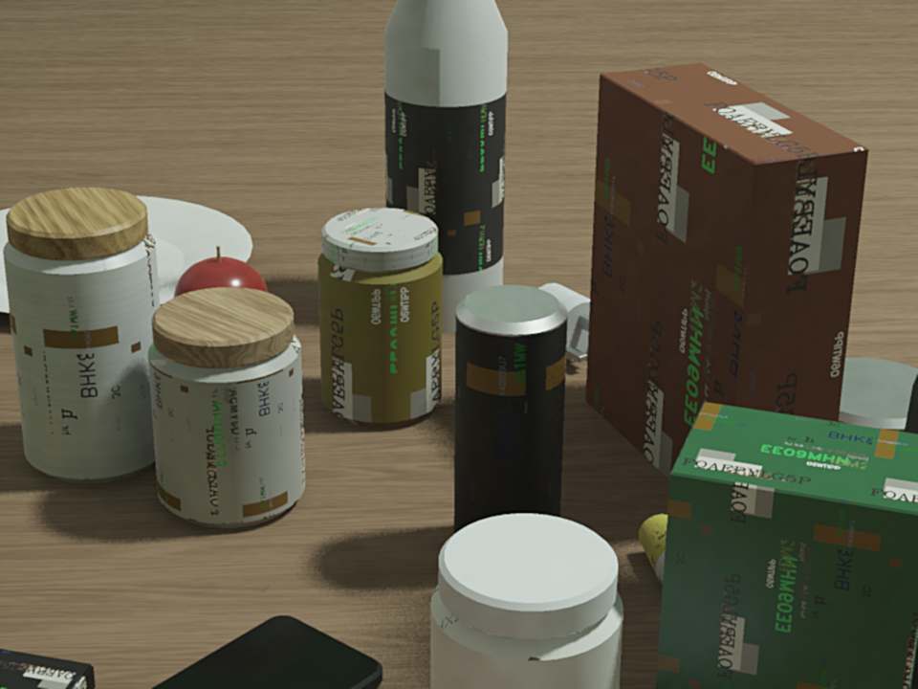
how far between the surface at (751, 153) and the box at (716, 255)
I need it in mm. Roughly is fine. -> 59
how far between the jar at (380, 317) and the surface at (230, 347)
I need it in mm. Roughly is fine. -> 132
how far between the surface at (647, 471) and the surface at (898, 641)
I need it in mm. Roughly is fine. -> 355
how far between the surface at (129, 251) and the surface at (360, 673)
I need it in mm. Roughly is fine. -> 263
